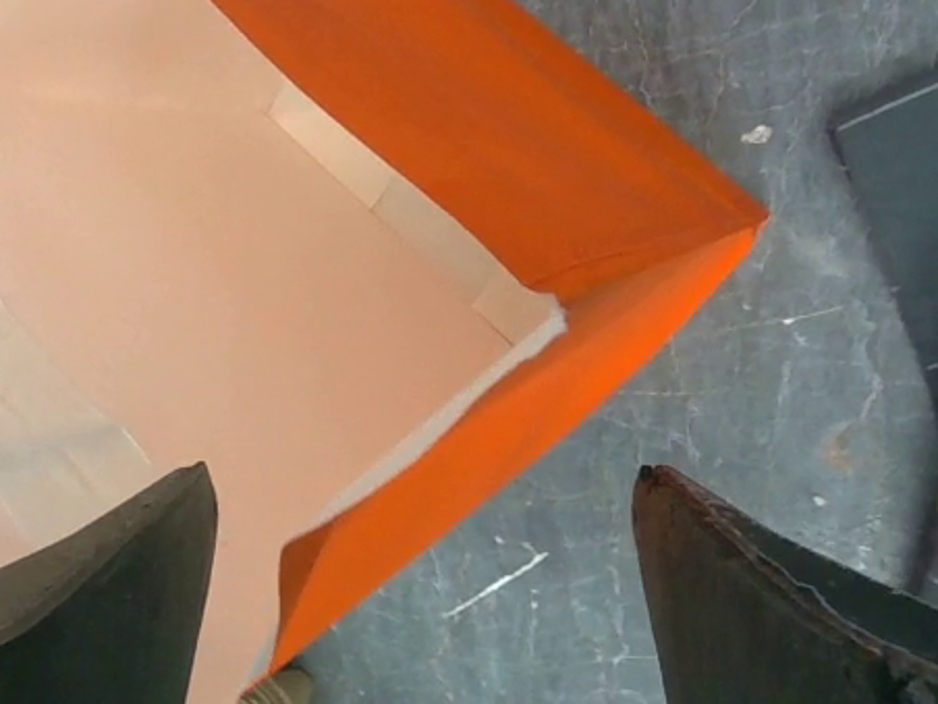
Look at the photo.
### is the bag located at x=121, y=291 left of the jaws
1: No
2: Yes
2: Yes

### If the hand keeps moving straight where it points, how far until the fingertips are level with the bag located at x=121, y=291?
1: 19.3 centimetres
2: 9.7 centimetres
2: 9.7 centimetres

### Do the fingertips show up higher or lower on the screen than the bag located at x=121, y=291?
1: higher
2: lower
2: lower

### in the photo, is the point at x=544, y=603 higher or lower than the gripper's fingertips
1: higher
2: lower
2: lower

